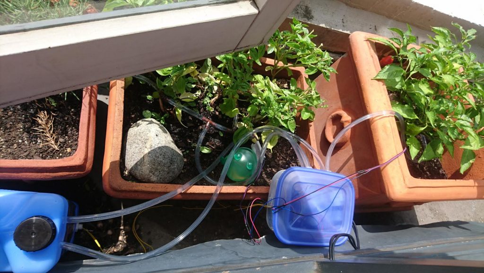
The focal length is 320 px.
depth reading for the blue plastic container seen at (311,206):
56.5 centimeters
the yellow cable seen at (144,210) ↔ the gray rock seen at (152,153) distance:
18.0 centimeters
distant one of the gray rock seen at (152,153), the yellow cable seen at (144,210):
the yellow cable
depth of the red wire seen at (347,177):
57.8 centimeters
